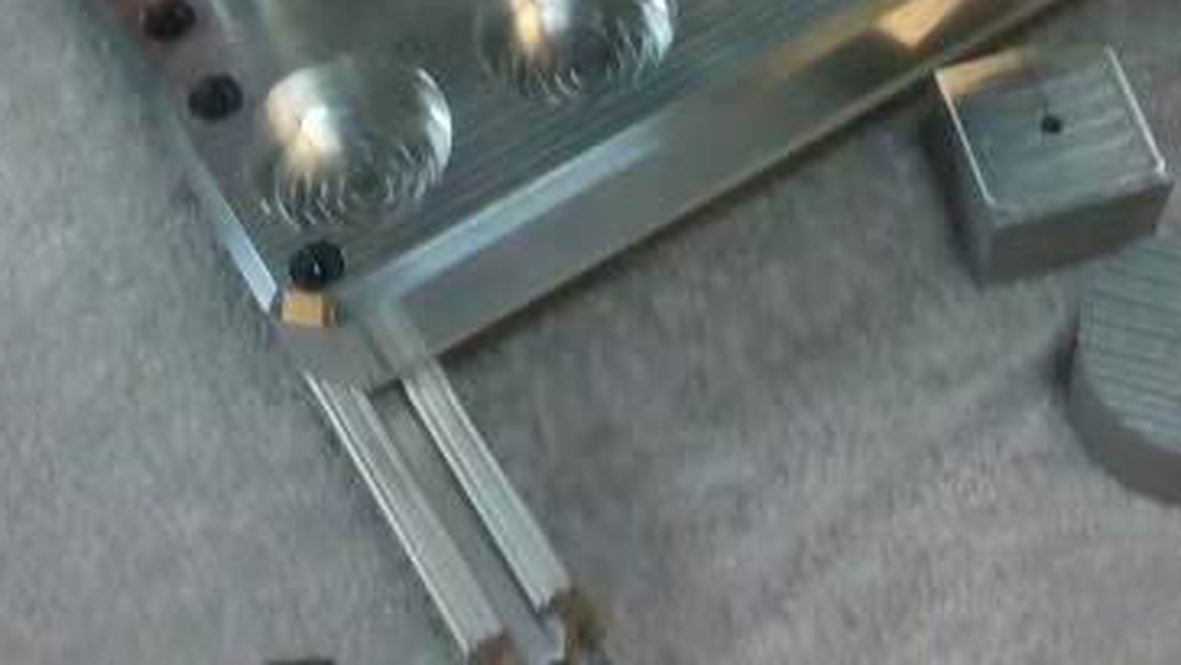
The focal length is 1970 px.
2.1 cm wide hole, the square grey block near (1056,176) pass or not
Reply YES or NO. NO.
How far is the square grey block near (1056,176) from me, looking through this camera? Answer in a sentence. In camera coordinates, the square grey block near (1056,176) has a depth of 40.3 cm.
